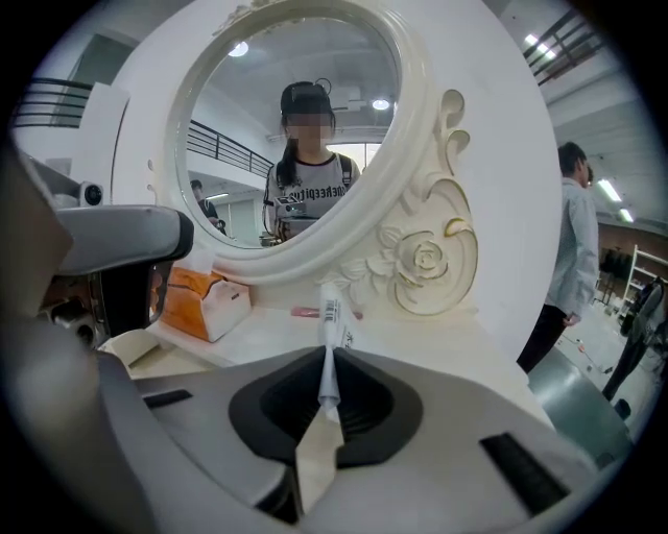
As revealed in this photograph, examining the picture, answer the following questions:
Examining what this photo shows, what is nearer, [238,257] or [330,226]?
[330,226]

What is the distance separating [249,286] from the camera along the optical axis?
0.23 m

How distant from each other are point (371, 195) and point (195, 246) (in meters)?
0.30

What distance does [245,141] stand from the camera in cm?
317.8

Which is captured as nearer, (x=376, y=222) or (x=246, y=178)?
(x=376, y=222)

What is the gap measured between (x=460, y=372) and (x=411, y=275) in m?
0.12

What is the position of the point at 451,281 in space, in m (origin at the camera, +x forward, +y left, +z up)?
(0.176, -0.151, -0.022)

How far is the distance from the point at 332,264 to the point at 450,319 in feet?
0.61

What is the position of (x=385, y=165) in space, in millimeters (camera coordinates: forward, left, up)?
(148, -55, 107)

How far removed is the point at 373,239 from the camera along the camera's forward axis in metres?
0.18

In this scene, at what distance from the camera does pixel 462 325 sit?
17.8 cm

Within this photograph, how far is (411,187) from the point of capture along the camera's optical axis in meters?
0.15

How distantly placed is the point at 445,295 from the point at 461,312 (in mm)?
44

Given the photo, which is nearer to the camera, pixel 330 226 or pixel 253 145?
pixel 330 226

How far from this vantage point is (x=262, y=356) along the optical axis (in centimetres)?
14.5

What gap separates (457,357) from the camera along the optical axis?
5.19 inches

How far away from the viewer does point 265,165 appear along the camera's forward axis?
4162 mm

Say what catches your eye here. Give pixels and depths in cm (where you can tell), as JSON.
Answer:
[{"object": "slim white makeup stick", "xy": [331, 316]}, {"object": "orange tissue box", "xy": [197, 297], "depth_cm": 14.4}, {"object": "pink makeup stick", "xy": [310, 312], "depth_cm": 22.1}]
